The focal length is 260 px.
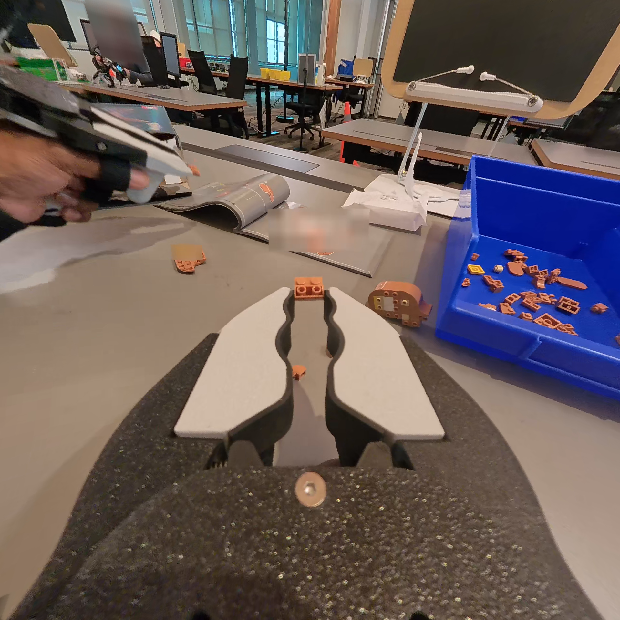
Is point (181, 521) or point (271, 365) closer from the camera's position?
point (181, 521)

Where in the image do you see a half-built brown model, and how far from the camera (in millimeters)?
(397, 302), 239 millimeters

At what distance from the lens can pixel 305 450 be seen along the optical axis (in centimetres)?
16.4

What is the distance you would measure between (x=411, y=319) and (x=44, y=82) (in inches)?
15.37

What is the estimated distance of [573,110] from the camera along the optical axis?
392 mm

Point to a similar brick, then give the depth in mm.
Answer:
(308, 286), 140 mm

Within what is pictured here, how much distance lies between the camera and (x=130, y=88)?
2349 millimetres

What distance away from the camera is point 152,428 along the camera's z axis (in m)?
0.06

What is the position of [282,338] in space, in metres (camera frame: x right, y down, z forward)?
(-0.010, 0.010, 0.096)

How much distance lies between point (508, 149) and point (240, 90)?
7.938ft

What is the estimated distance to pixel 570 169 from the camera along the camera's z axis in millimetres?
1218

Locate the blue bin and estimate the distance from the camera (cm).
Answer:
(536, 342), 18.5 cm

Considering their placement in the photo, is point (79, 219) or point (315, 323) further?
point (79, 219)

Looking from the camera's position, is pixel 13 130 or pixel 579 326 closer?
pixel 13 130

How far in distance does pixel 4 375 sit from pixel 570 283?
0.56m

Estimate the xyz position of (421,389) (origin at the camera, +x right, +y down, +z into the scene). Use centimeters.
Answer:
(3.2, 2.3, 7.5)

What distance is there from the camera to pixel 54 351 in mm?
201

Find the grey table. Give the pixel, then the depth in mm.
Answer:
(100,335), 215 mm

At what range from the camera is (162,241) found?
325mm

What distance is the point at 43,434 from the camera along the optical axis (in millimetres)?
159

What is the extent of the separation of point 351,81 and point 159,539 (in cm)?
642.7
